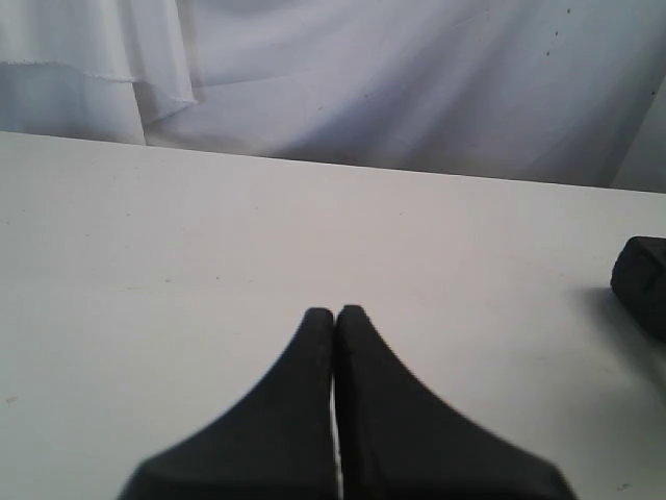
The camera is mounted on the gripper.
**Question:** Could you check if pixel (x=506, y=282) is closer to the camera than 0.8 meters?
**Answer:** yep

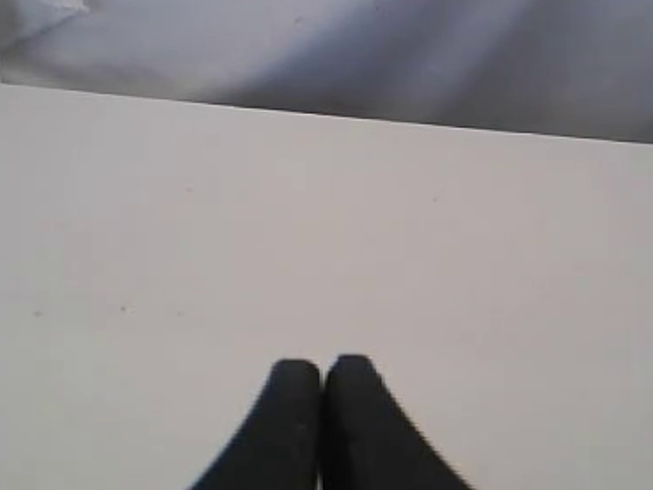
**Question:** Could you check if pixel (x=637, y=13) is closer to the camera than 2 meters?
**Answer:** yep

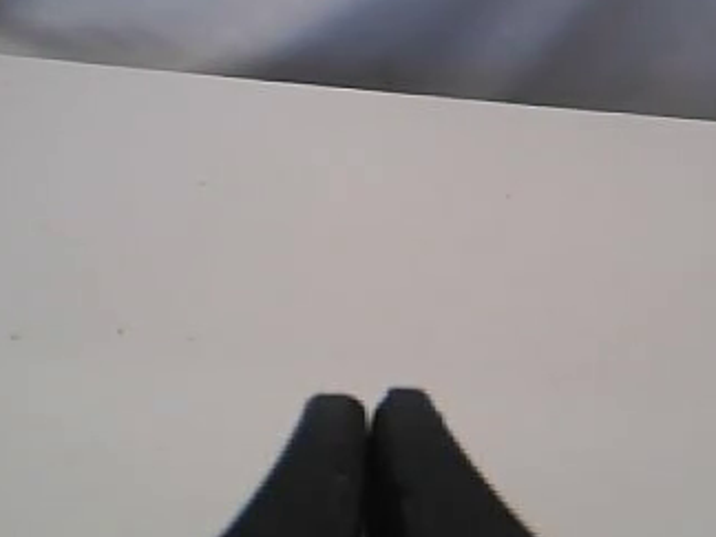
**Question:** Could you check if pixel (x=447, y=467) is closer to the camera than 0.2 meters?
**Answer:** yep

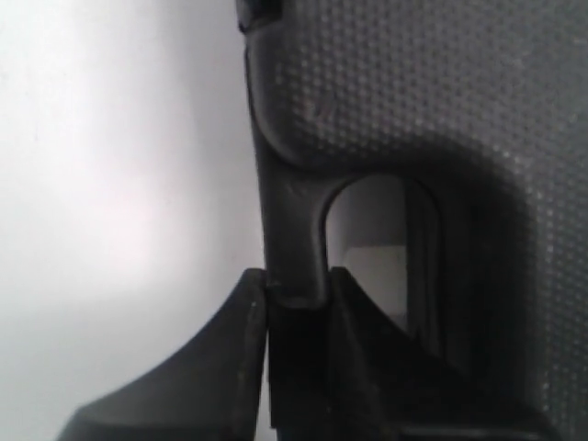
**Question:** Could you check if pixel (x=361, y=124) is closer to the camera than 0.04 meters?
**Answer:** nope

